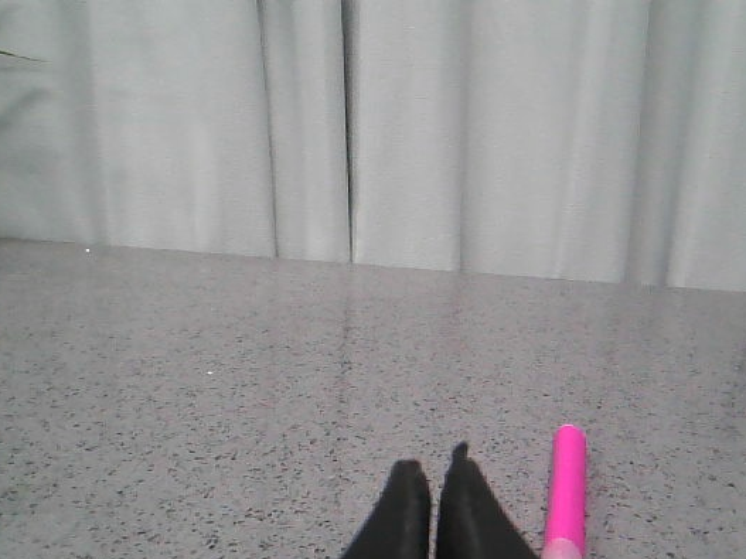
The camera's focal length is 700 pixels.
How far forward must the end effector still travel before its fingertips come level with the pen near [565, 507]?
About 5.5in, forward only.
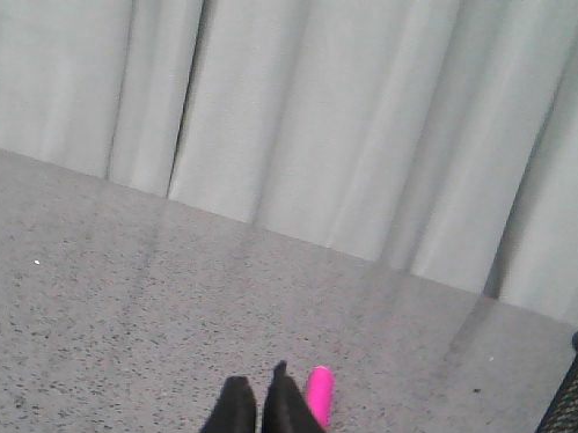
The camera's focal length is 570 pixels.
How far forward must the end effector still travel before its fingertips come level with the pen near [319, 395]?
About 6.8in, forward only.
